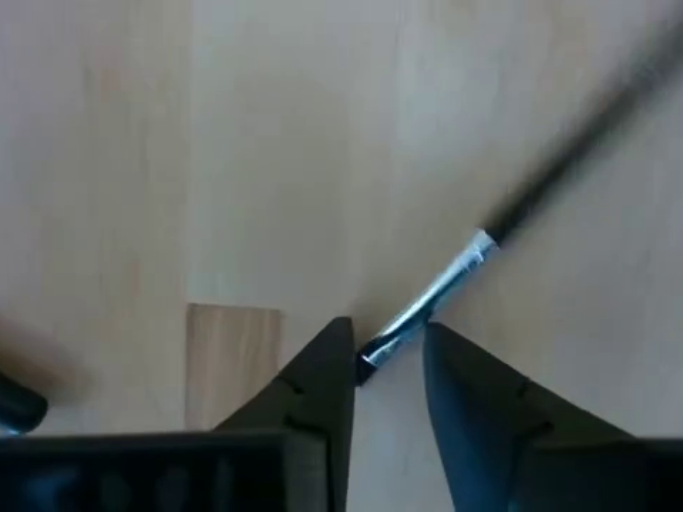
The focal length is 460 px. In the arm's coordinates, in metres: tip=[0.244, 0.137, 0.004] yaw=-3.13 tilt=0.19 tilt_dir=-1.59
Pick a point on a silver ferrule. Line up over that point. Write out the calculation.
Silver ferrule: pixel (410, 320)
Spot straight below the gripper: (395, 340)
Gap right in the image ≈ 0.003 m
Gap up in the image ≈ 0.005 m
Image right, in the arm's axes = (cos(yaw), sin(yaw)) = (cos(-3.13), sin(-3.13)) = (-1.000, -0.012)
Image up, in the arm's axes = (-sin(yaw), cos(yaw)) = (0.012, -1.000)
Move = gap right × image right + gap up × image up = 0.003 × (-1.000, -0.012) + 0.005 × (0.012, -1.000) = (-0.003, -0.005) m
Target = tip + move = (0.244, 0.137) + (-0.003, -0.005) = (0.241, 0.132) m
Length of the move = √((-0.003)² + (-0.005)²) = 0.006 m
Lined up before moving (within 0.02 m)? 0.006 < 0.02, so yes
